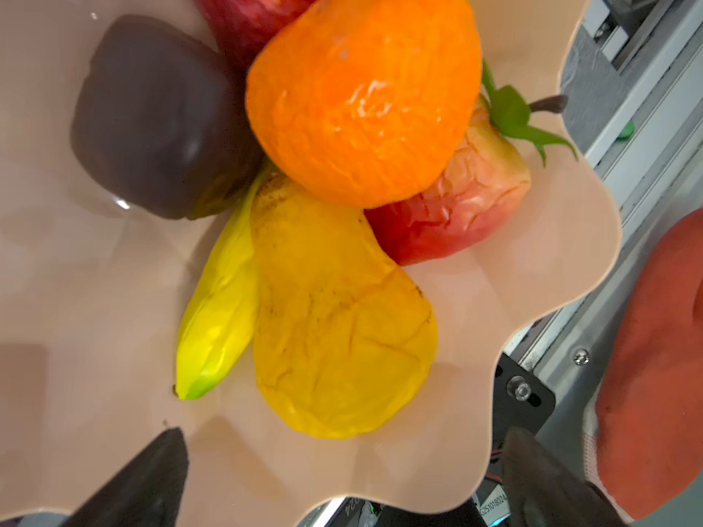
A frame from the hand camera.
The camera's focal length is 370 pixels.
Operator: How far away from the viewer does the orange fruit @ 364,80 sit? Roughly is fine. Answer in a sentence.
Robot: The orange fruit @ 364,80 appears at a camera distance of 8 centimeters.
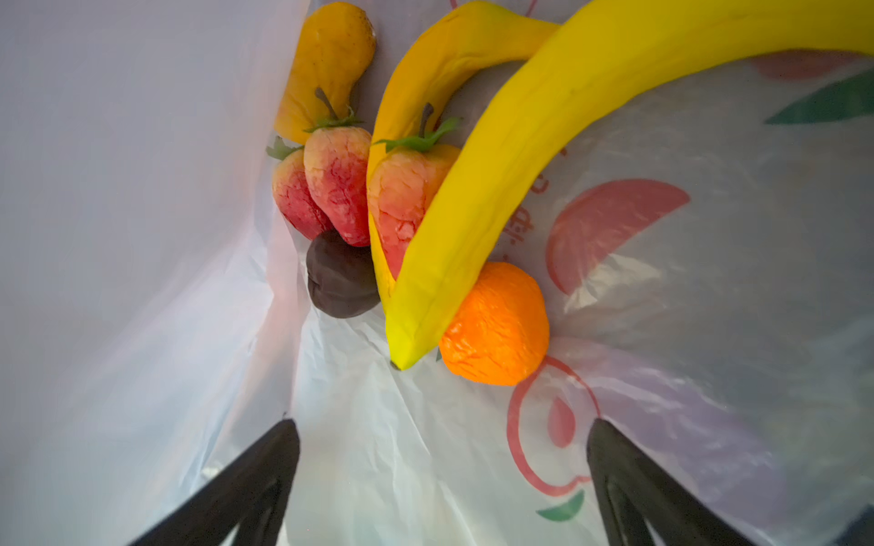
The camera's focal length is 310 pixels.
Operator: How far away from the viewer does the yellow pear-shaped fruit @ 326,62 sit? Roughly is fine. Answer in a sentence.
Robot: The yellow pear-shaped fruit @ 326,62 appears at a camera distance of 18 centimeters.
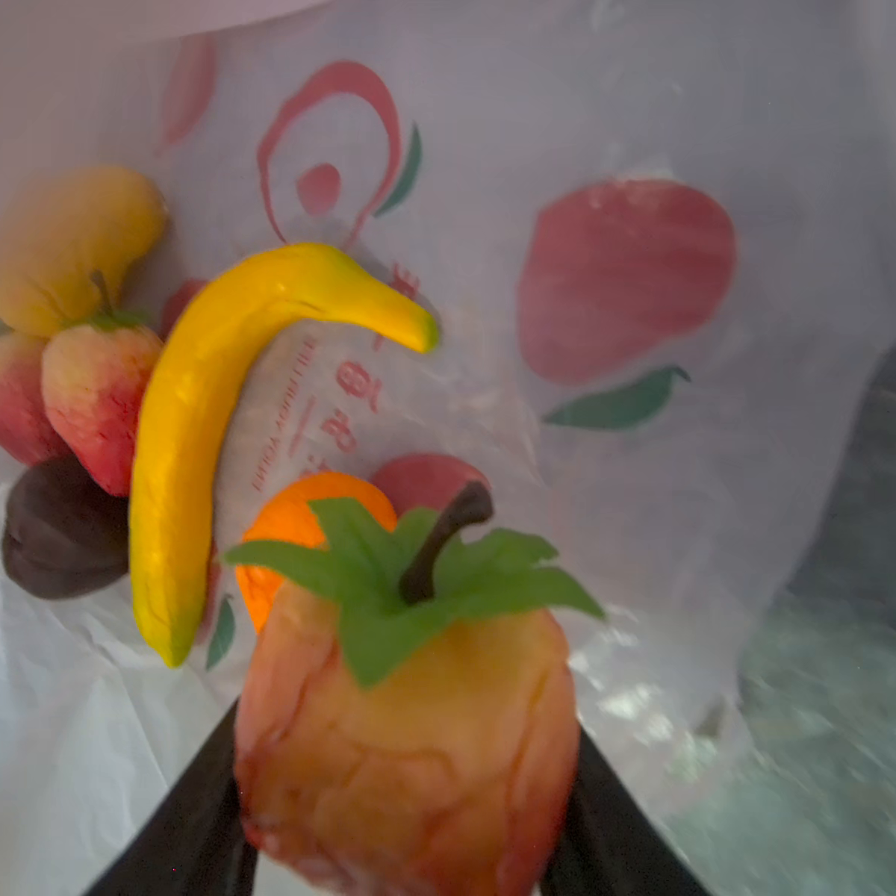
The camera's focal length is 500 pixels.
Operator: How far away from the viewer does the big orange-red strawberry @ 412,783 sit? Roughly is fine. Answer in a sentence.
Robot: The big orange-red strawberry @ 412,783 appears at a camera distance of 6 centimeters.
